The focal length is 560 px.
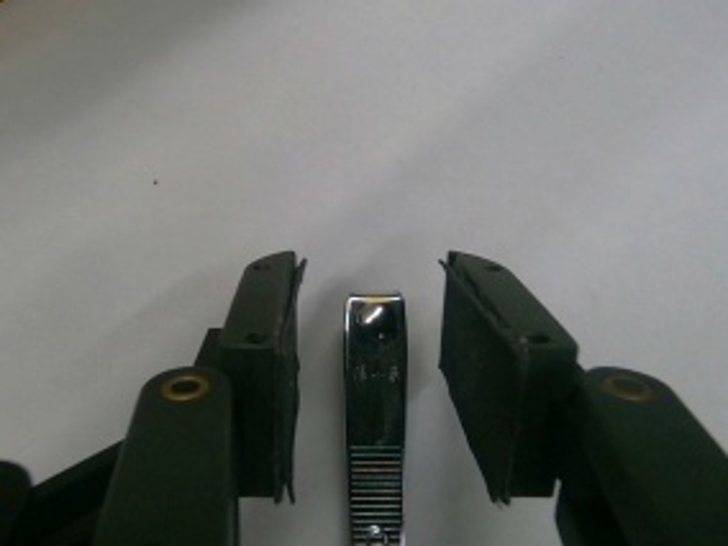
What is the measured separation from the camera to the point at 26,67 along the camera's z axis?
0.137 meters

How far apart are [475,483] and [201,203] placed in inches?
3.30

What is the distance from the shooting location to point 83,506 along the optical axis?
0.205ft

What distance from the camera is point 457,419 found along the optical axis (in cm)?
11.4

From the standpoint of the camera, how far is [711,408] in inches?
4.72

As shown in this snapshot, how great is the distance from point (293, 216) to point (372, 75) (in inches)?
1.83

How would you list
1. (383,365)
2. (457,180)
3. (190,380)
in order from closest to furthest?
(190,380)
(383,365)
(457,180)

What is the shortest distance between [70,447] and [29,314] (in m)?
0.031

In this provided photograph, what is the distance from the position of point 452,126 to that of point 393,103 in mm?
16

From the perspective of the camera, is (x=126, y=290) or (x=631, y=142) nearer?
(x=126, y=290)

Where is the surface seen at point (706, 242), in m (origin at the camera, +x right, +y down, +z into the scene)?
(0.078, -0.007, 0.135)

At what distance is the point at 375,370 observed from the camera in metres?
0.107

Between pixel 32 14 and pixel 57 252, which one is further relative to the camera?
pixel 32 14

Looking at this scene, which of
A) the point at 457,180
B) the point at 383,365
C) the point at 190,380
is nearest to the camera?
the point at 190,380

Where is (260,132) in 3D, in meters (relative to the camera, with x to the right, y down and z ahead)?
(-0.026, -0.035, 0.136)

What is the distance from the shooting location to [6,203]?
122 mm

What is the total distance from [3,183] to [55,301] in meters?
0.035

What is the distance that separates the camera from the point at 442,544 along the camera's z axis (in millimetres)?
105

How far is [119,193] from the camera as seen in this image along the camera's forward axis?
12.6cm

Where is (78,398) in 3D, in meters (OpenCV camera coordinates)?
(-0.058, 0.025, 0.108)

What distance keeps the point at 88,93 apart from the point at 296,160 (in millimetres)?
57

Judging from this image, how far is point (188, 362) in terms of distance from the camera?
0.113m

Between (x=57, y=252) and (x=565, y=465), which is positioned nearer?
(x=565, y=465)
